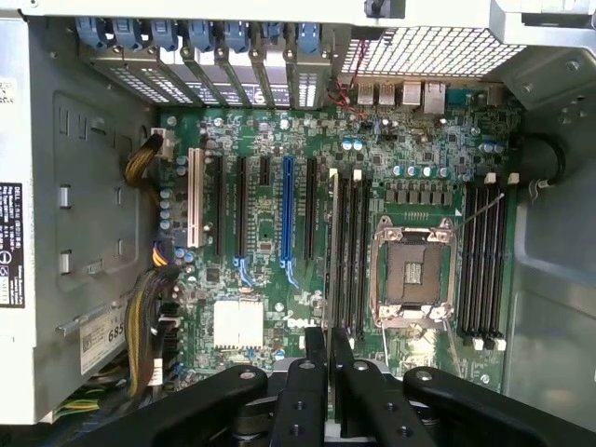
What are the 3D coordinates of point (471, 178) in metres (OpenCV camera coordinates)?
(0.157, -0.044, 0.328)

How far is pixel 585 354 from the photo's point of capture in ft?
0.817

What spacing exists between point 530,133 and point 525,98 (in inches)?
2.14

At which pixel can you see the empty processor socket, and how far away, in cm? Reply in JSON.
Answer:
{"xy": [414, 270], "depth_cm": 33.3}

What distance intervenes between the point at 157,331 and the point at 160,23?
236 mm

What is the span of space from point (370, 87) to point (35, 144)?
0.241m

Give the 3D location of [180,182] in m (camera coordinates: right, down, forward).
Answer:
(-0.104, -0.041, 0.325)

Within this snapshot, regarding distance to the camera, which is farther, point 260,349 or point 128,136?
point 260,349

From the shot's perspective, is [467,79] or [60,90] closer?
[60,90]

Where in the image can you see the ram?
[332,242]

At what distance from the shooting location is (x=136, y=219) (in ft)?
0.993

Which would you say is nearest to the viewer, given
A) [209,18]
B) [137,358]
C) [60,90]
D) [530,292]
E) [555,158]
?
[209,18]

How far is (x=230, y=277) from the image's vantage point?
0.336 m

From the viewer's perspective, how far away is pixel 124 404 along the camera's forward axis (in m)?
0.275

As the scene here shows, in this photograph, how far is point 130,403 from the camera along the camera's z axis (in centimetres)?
27.7

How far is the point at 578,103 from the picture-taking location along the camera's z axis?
240 millimetres

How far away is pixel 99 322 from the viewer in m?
0.252

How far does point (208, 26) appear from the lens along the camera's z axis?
0.197 meters

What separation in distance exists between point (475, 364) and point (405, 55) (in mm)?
278
